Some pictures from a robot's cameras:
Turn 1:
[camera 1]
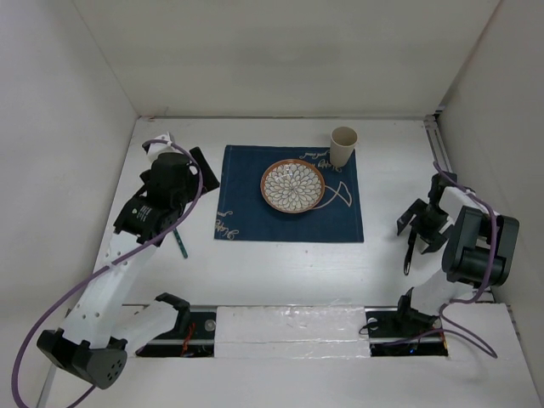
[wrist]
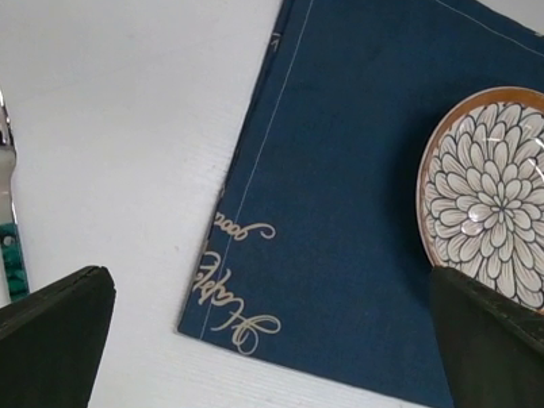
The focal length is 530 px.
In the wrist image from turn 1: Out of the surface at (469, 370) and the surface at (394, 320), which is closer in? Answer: Of the two, the surface at (469, 370) and the surface at (394, 320), the one nearest the camera is the surface at (469, 370).
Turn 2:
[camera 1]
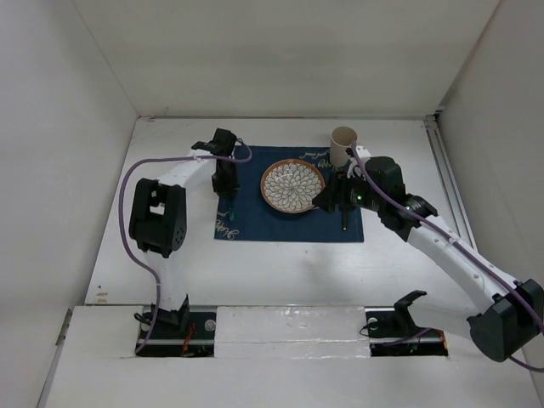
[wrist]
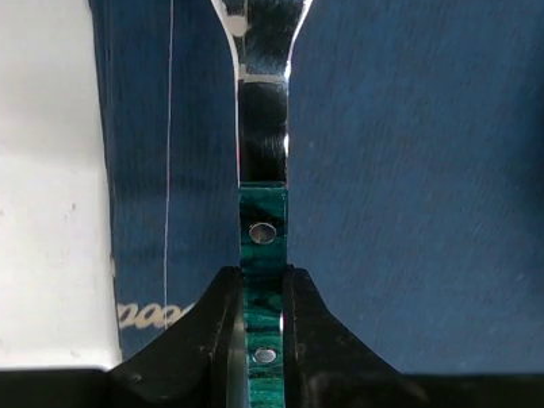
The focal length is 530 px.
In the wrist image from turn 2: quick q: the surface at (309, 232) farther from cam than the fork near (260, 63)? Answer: Yes
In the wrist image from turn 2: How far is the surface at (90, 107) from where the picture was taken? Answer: The surface at (90, 107) is at a depth of 0.148 meters.
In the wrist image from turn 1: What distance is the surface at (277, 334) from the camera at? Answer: Judging by eye, the surface at (277, 334) is 0.402 meters from the camera.
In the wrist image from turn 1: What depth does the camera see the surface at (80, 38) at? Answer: The distance from the camera to the surface at (80, 38) is 0.393 meters.
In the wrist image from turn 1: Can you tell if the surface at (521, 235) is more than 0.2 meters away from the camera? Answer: Yes
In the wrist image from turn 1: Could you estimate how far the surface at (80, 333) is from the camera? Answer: From the lens, the surface at (80, 333) is about 0.128 meters away.
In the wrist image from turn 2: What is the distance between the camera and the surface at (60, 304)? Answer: The surface at (60, 304) appears at a camera distance of 0.187 meters.
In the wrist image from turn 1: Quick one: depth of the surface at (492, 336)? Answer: The estimated depth of the surface at (492, 336) from the camera is 0.103 meters.
